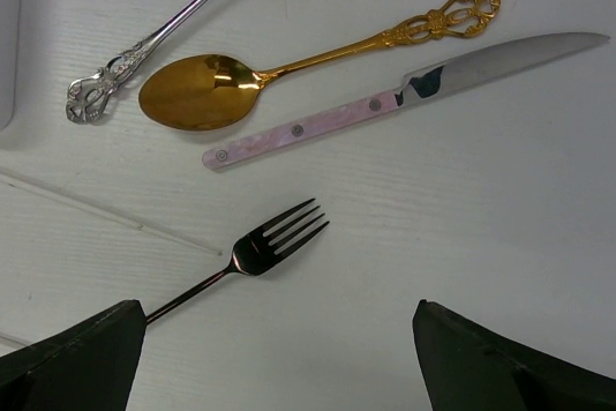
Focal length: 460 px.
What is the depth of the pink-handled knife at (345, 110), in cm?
25.9
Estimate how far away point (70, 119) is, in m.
0.28
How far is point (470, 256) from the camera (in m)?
0.27
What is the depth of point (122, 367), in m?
0.13
